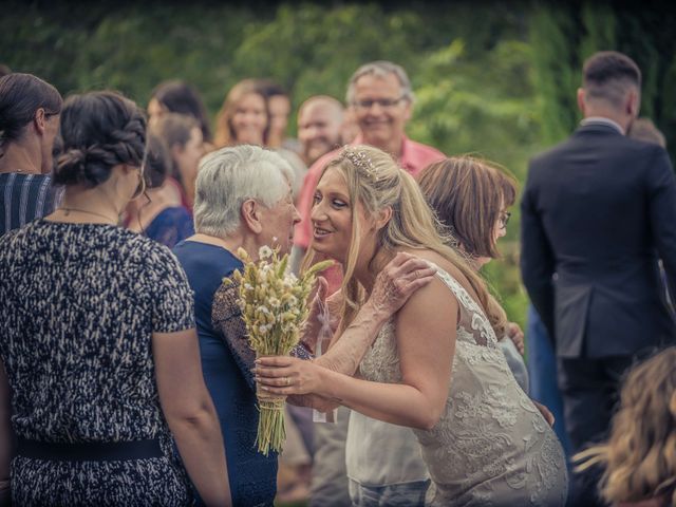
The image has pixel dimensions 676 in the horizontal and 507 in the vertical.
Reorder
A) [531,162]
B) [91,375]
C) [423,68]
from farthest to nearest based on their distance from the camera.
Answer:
[423,68]
[531,162]
[91,375]

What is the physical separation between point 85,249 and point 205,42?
22141 mm

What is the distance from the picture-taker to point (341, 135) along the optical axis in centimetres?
1702

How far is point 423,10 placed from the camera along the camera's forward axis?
29358 millimetres

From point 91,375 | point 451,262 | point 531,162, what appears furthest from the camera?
point 531,162

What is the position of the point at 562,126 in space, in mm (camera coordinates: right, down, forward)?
(1838, -1042, 18133)

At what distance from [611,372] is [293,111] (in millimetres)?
14795

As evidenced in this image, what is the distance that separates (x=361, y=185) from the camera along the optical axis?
24.8ft

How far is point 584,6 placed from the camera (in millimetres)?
17994

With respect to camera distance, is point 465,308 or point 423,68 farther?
point 423,68

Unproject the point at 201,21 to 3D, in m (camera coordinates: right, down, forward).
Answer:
(-1.74, -2.95, 28.22)

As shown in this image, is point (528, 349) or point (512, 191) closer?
point (512, 191)

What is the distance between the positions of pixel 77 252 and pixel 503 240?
17933mm

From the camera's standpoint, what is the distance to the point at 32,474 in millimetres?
6572

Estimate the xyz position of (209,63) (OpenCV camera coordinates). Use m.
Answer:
(-1.64, -2.42, 28.26)

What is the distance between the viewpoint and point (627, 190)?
12050mm

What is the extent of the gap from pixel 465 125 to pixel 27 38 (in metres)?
11.9

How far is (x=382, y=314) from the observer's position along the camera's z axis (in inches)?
284

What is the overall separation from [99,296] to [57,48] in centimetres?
1131

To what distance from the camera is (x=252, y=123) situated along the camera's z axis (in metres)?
16.5

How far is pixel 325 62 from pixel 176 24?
1936 mm

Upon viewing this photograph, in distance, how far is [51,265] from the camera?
634cm

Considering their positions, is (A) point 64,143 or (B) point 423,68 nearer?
(A) point 64,143
